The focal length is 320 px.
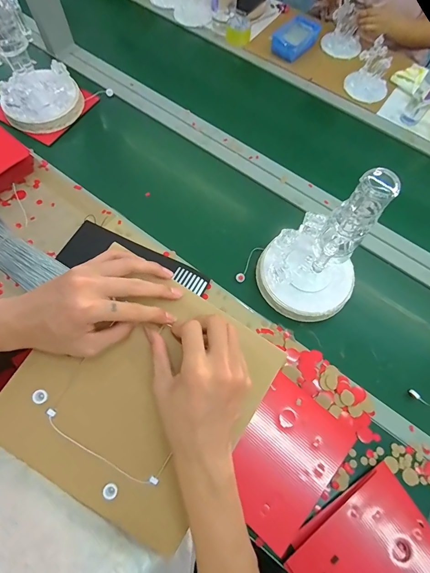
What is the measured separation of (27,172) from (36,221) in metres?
0.14

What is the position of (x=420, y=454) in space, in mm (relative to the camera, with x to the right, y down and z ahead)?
(391, 321, 603)

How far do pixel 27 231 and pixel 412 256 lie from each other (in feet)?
3.14

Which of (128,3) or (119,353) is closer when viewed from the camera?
(119,353)

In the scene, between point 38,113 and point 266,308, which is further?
point 38,113

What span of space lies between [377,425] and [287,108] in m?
1.07

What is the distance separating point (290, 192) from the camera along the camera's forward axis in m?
0.81

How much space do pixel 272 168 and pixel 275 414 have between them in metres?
0.61

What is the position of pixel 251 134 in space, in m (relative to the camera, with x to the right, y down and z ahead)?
(0.147, -0.615, 1.278)

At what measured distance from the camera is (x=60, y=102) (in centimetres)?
85.8

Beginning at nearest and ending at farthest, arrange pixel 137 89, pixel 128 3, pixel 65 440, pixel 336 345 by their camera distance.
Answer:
pixel 65 440, pixel 336 345, pixel 137 89, pixel 128 3

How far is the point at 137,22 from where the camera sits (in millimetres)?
1154

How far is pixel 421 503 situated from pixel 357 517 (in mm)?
128

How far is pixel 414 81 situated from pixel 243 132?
58.7cm

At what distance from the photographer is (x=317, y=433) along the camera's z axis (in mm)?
554

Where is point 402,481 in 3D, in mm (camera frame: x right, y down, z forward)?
(347, 361, 585)

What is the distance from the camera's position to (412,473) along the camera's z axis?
1.938ft

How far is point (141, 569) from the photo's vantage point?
0.858 ft

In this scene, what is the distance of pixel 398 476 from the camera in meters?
0.59

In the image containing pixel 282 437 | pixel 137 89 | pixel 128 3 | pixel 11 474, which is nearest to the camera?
pixel 11 474

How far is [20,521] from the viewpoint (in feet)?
0.71

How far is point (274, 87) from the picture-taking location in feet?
3.67

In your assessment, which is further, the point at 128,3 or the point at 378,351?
the point at 128,3
